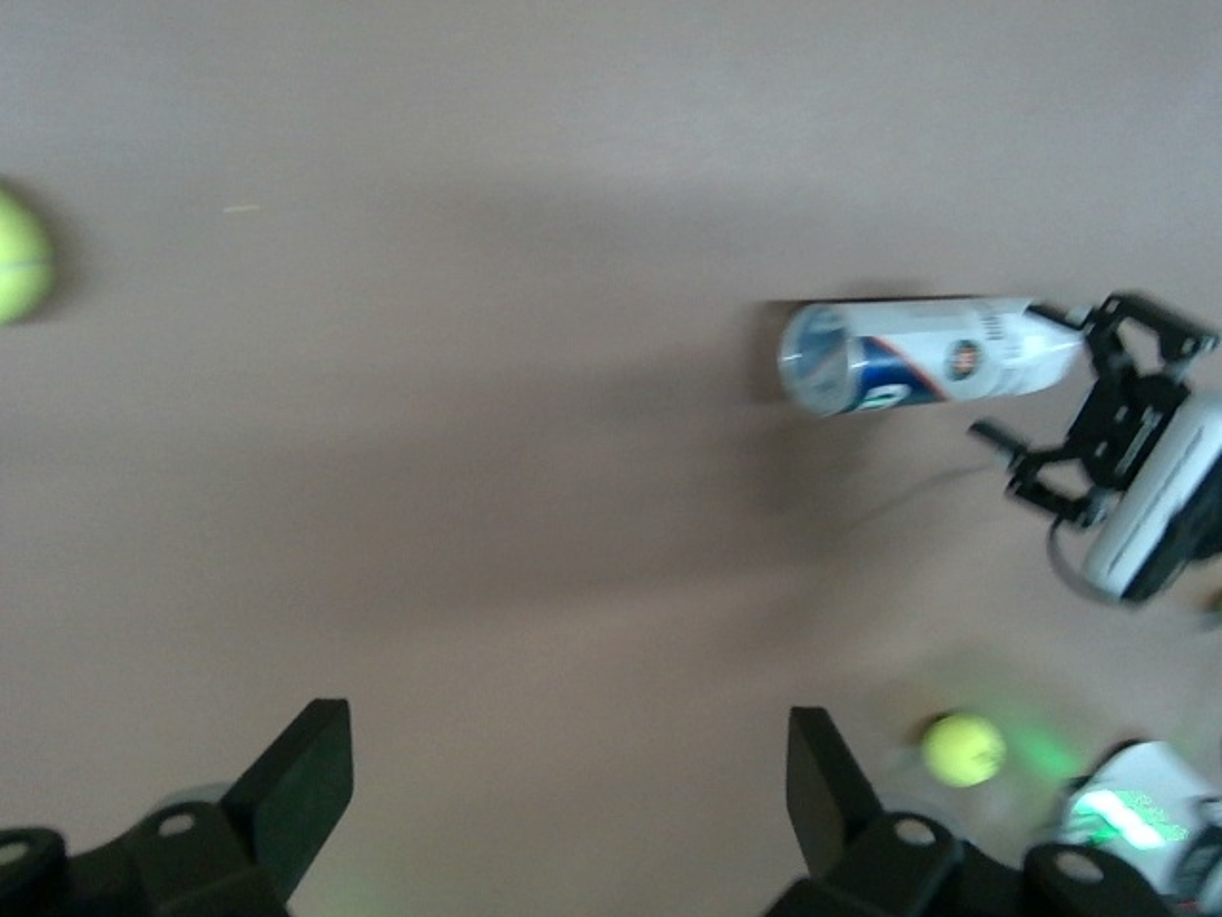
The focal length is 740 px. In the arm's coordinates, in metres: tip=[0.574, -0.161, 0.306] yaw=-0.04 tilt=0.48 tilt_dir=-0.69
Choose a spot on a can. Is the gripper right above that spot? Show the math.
Can: at (850, 358)
Where the gripper would land: (395, 394)
Gap right in the picture ≈ 0.262 m
Gap up in the picture ≈ 0.014 m
Picture right, in the arm's axes = (cos(yaw), sin(yaw)) = (cos(-0.04), sin(-0.04)) = (0.999, -0.040)
Picture up, in the arm's axes = (-sin(yaw), cos(yaw)) = (0.040, 0.999)
Move = gap right · picture right + gap up · picture up = 0.262 · (0.999, -0.040) + 0.014 · (0.040, 0.999) = (0.262, 0.004) m
Goal = tip + move = (0.574, -0.161) + (0.262, 0.004) = (0.836, -0.157) m
Distance to move = √(0.262² + 0.004²) = 0.262 m
Lined up (within 0.02 m)? 0.262 ≥ 0.02, so no
